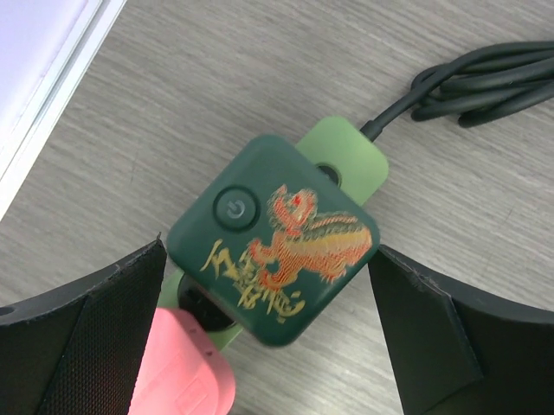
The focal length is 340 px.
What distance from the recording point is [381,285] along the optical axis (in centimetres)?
13.5

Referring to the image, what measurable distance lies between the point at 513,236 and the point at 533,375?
0.538ft

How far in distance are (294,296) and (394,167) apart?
4.80 inches

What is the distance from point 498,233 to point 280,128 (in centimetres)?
14.2

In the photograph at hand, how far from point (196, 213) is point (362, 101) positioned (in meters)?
0.135

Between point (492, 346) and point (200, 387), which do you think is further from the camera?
point (200, 387)

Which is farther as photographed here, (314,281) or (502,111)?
(502,111)

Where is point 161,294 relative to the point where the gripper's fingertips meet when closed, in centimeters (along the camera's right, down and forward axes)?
(-5.7, 2.6, 2.6)

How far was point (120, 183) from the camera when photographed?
0.205 meters

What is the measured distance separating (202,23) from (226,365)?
0.195 meters

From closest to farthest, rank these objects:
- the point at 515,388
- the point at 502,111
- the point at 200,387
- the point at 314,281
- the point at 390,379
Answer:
the point at 515,388
the point at 314,281
the point at 200,387
the point at 502,111
the point at 390,379

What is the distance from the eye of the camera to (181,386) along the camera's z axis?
0.144m

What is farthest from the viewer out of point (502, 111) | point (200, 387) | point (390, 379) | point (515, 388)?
point (390, 379)

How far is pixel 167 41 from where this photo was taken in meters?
0.209

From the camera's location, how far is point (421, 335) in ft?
0.327

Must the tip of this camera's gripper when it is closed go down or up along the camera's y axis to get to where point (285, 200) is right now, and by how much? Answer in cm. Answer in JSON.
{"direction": "up", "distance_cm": 2.1}

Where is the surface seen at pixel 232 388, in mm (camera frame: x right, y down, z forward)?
(-20, 78, 147)

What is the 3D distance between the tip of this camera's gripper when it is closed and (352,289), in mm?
73

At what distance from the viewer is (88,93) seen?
209 millimetres

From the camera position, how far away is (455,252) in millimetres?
196

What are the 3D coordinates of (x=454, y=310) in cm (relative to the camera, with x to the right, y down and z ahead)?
(4.3, 2.5, 8.2)

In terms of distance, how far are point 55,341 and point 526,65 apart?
21.7 centimetres

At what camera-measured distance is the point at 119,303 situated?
10.4 centimetres

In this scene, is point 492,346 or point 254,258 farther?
point 254,258

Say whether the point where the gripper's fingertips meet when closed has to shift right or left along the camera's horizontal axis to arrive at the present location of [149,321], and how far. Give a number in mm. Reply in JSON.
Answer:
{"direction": "left", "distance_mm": 46}

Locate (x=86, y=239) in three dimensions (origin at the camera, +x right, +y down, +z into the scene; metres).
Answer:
(-0.116, 0.018, 0.204)

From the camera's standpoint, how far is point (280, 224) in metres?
0.110
